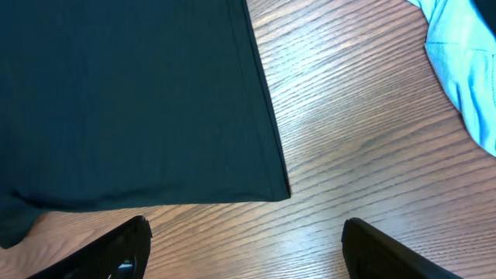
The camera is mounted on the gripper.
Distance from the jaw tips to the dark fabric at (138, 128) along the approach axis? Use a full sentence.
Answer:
The fingertips would draw even with the dark fabric at (138, 128) after a forward move of 24.0 cm.
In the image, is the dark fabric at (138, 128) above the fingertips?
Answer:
Yes.
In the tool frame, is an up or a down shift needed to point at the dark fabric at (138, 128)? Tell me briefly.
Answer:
You'd move down.
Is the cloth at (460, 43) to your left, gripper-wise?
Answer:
no
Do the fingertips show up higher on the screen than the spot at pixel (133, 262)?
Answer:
Yes.
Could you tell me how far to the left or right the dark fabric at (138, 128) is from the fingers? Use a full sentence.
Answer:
The left-right offset of the dark fabric at (138, 128) with respect to the end effector is 14.6 cm to the left.
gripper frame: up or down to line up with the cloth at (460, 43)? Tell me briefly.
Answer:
It's up.
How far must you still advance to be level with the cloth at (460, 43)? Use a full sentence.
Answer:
The approach depth from the fingertips to the cloth at (460, 43) is about 14.9 cm.
